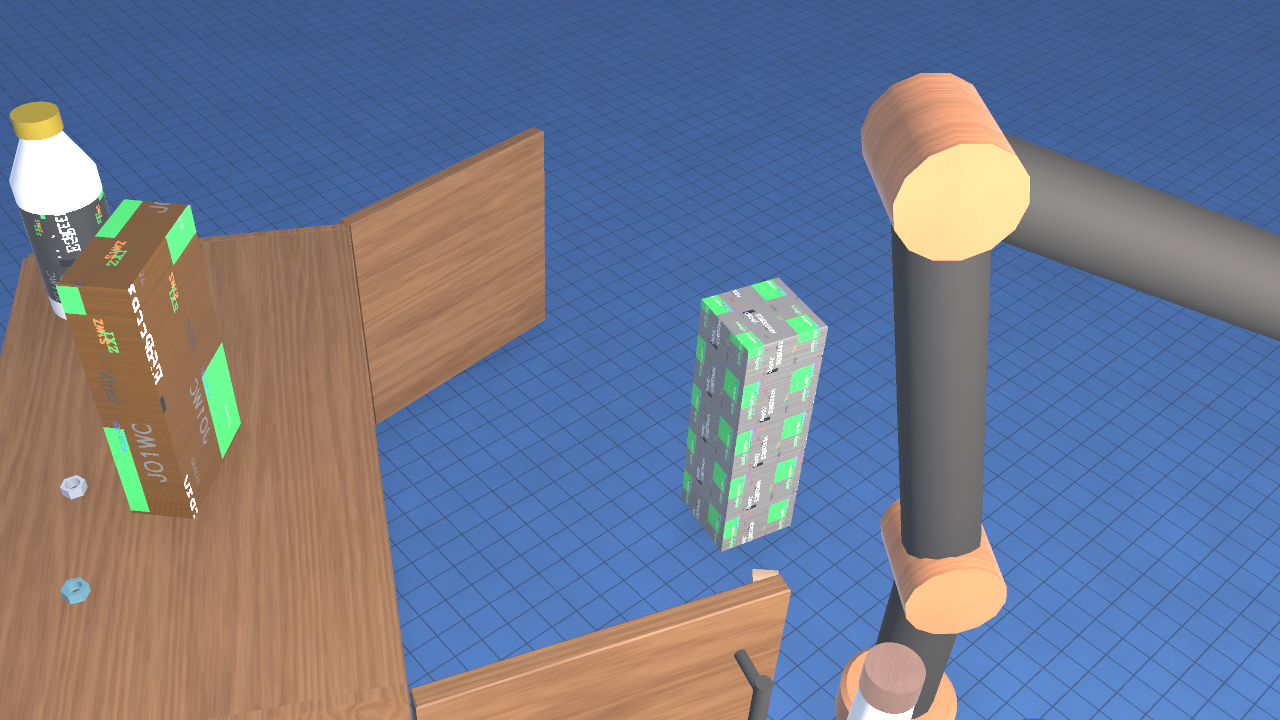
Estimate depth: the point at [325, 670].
644 millimetres

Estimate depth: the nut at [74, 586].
677 millimetres

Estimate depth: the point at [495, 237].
1132 millimetres

